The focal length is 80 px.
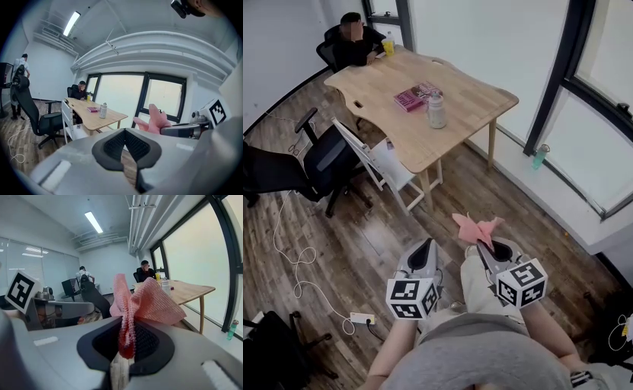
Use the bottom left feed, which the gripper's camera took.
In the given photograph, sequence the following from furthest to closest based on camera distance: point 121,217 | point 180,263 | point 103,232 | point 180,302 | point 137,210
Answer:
point 103,232, point 121,217, point 180,263, point 137,210, point 180,302

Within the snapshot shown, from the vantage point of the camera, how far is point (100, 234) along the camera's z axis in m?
2.945

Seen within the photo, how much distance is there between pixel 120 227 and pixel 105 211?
4.059ft

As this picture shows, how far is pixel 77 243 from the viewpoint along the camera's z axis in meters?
3.358

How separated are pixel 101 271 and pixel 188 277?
12.020 feet

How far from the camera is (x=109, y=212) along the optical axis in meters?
1.757

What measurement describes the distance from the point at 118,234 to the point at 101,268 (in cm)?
192.1

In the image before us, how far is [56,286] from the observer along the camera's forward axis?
7.511 ft

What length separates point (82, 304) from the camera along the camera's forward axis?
0.575 feet

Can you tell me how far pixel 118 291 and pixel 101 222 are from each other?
3568 millimetres

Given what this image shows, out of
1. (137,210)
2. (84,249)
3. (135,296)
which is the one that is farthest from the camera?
(84,249)

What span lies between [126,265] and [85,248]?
7.693ft

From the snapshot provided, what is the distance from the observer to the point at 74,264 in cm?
327.6

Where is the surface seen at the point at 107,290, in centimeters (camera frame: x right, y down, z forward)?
(-76.6, -10.0, 412.2)

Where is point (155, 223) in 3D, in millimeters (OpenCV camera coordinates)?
(714, -1425, 1121)

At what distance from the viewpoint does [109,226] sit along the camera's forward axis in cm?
256.3

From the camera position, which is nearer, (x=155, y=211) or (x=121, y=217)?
(x=155, y=211)

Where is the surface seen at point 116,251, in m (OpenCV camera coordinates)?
(-0.264, -2.042, 3.560)

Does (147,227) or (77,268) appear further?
(77,268)

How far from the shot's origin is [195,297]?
1.588 feet

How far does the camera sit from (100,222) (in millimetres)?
2247

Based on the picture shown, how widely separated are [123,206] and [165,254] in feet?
6.828

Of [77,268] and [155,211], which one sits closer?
[155,211]
